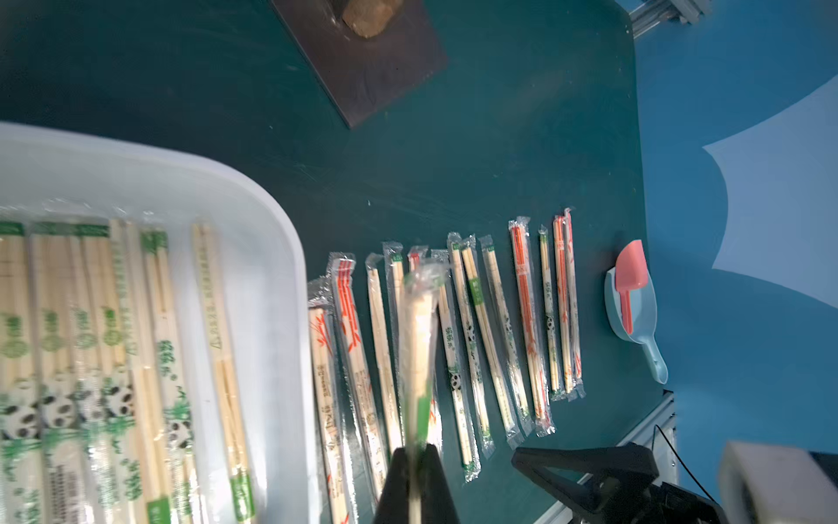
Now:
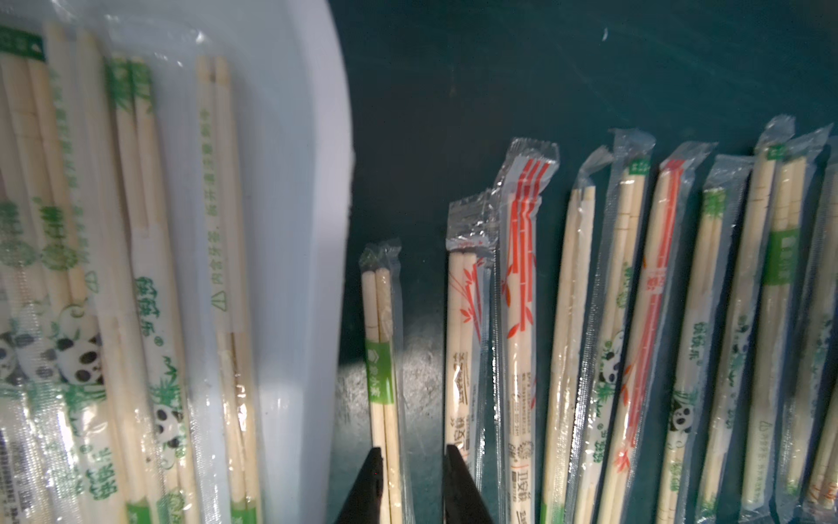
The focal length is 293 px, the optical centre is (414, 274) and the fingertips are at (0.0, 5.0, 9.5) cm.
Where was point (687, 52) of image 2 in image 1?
[407, 208]
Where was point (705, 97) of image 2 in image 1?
[420, 226]
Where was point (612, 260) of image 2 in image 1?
[395, 302]
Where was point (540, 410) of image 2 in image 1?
[376, 392]
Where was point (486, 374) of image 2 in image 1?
[339, 375]
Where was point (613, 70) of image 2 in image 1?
[375, 217]
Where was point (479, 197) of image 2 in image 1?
[318, 279]
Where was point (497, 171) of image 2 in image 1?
[326, 266]
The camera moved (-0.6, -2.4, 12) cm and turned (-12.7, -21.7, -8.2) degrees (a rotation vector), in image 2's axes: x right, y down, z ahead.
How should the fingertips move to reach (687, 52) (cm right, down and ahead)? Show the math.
Same point in image 1: (407, 208)
Lens distortion: small
With the camera's turn undone = (407, 208) rotated by (12.7, 21.7, 8.2) degrees = (544, 135)
Disparity in x = 544 − 687 = -143 px
Pixels from centre = 544 − 414 = 130 px
Depth = (focal length × move right − pixels from centre × move ahead) ÷ disparity = (293 × (-0.6) − 130 × 12) ÷ (-143) = (-175.8 − 1560) ÷ (-143) = -1735.8 ÷ (-143) = 12.1 cm
Right of the camera ≈ 11.3 cm
Down from the camera ≈ -8.6 cm
Offset = (right, down, depth) − fingertips = (11.3, -8.6, 12.1) − (0.0, 5.0, 9.5) = (11.3, -13.6, 2.6) cm
Between the fingers? no
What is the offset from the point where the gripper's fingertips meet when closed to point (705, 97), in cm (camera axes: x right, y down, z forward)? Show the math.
Same point in image 1: (420, 226)
Lens distortion: small
With the camera's turn undone = (420, 226) rotated by (12.7, 21.7, 8.2) degrees = (556, 157)
Disparity in x = 556 − 705 = -149 px
Pixels from centre = 556 − 414 = 142 px
Depth = (focal length × move right − pixels from centre × move ahead) ÷ disparity = (293 × (-0.6) − 142 × 12) ÷ (-149) = (-175.8 − 1704) ÷ (-149) = -1879.8 ÷ (-149) = 12.6 cm
Right of the camera ≈ 12.6 cm
Down from the camera ≈ -7.2 cm
Offset = (right, down, depth) − fingertips = (12.6, -7.2, 12.6) − (0.0, 5.0, 9.5) = (12.6, -12.2, 3.1) cm
Between the fingers? no
